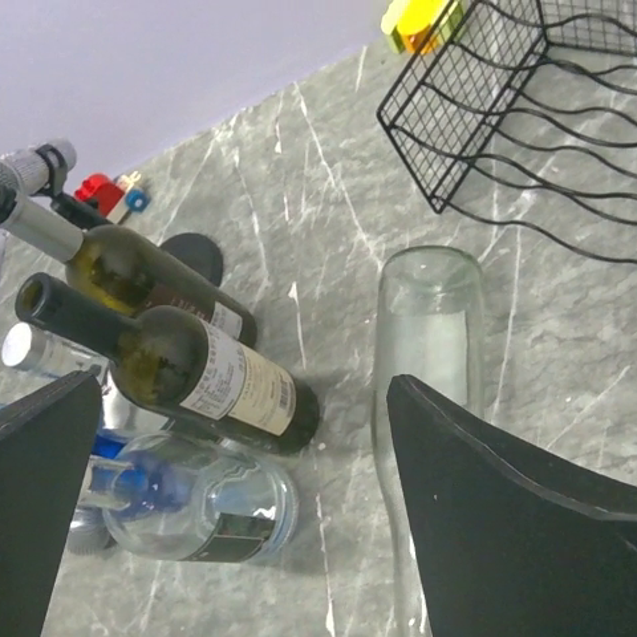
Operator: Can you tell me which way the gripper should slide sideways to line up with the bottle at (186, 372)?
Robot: left
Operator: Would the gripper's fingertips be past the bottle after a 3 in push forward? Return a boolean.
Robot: false
